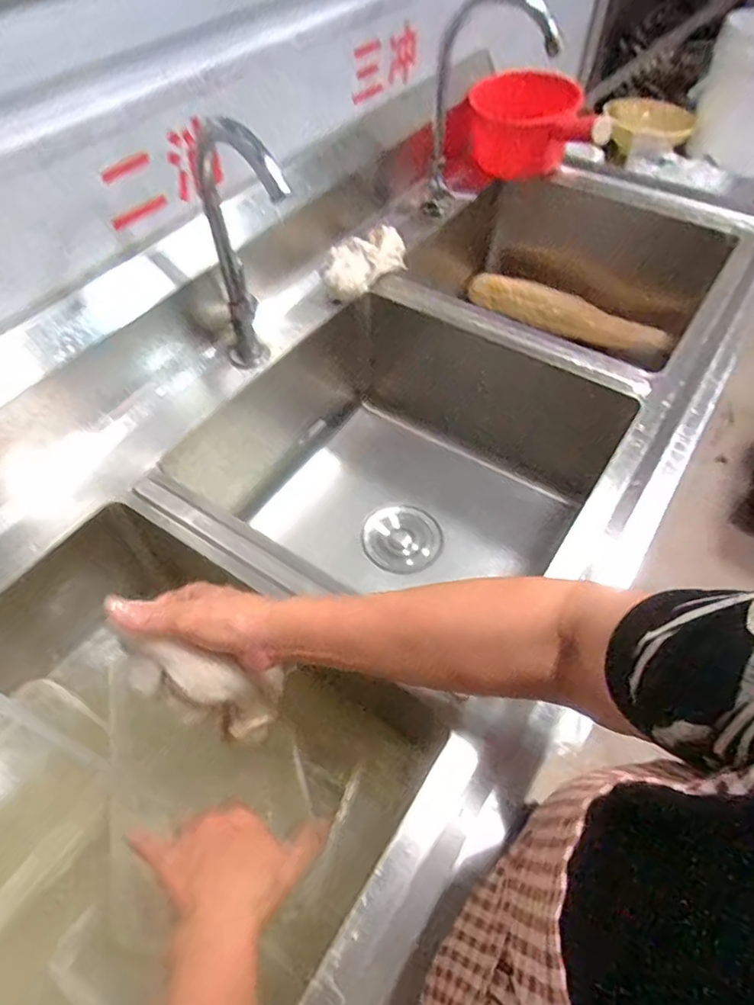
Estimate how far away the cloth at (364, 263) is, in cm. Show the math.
Endpoints: (325, 285), (401, 237)
Actual size ≈ 12.8 cm
Size in pixels = sqrt((401 - 325)^2 + (285 - 237)^2) = 90 px
Focal length ≈ 580 px
Depth = focal length * actual size / size in pixels = 580 * 12.8 / 90 = 82.5 cm
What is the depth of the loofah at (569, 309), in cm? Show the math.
Endpoints: (469, 282), (668, 349)
Actual size ≈ 40.5 cm
Size in pixels = sqrt((668 - 469)^2 + (349 - 282)^2) = 210 px
Depth = focal length * actual size / size in pixels = 580 * 40.5 / 210 = 111.9 cm
